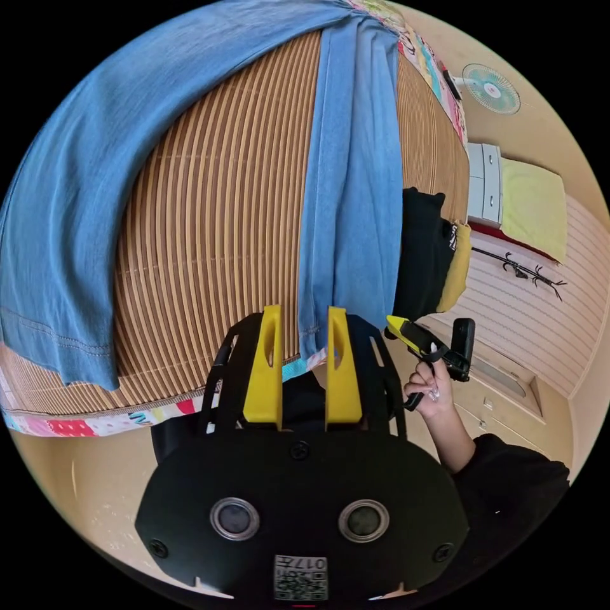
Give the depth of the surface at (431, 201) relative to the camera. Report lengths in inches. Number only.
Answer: 11.1
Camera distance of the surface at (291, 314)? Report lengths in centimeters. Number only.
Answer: 23.6
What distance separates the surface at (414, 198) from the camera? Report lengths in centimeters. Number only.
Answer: 28.5
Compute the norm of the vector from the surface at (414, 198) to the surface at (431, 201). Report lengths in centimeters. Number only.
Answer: 4.3
